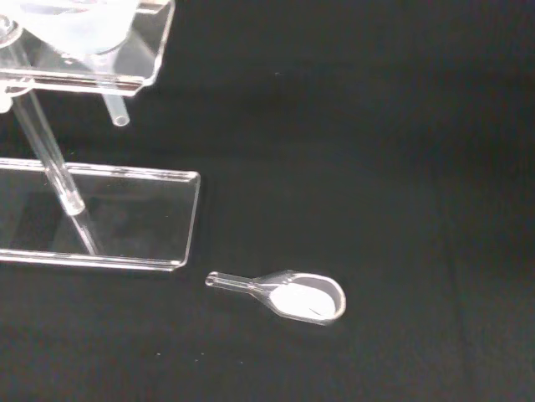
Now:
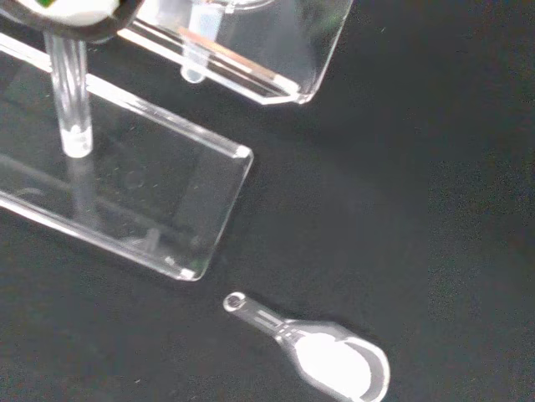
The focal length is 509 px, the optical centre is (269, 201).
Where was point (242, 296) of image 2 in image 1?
[216, 273]
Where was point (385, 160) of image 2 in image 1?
[302, 148]
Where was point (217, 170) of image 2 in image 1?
[178, 193]
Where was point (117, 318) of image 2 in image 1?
[131, 309]
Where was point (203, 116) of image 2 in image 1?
[158, 162]
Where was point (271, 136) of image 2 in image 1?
[211, 159]
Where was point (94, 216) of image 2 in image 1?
[98, 249]
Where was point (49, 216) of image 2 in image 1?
[67, 258]
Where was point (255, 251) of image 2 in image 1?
[220, 238]
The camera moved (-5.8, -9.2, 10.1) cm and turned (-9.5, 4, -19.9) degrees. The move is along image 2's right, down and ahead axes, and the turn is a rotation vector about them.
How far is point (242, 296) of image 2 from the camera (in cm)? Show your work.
In image 1: (216, 273)
Lens distortion: small
With the camera's turn undone = (216, 273) rotated by (9.5, -4, 19.9) degrees = (174, 162)
Disparity in y = 162 - 296 = -134 px
Pixels from centre = 162 - 201 = -39 px
Depth = (focal length × move down - pixels from centre × move ahead) / disparity = (509 × (-9.2) - (-39) × 10.1) / (-134) = (-4682.8 - (-393.9)) / (-134) = -4288.9 / (-134) = 32.0 cm
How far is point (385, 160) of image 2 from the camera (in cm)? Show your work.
In image 1: (302, 148)
Lens distortion: small
With the camera's turn undone = (302, 148) rotated by (9.5, -4, 19.9) degrees = (299, 71)
Disparity in y = 71 - 160 = -89 px
Pixels from centre = 71 - 201 = -130 px
Depth = (focal length × move down - pixels from centre × move ahead) / disparity = (509 × (-9.2) - (-130) × 10.1) / (-89) = (-4682.8 - (-1313)) / (-89) = -3369.8 / (-89) = 37.9 cm
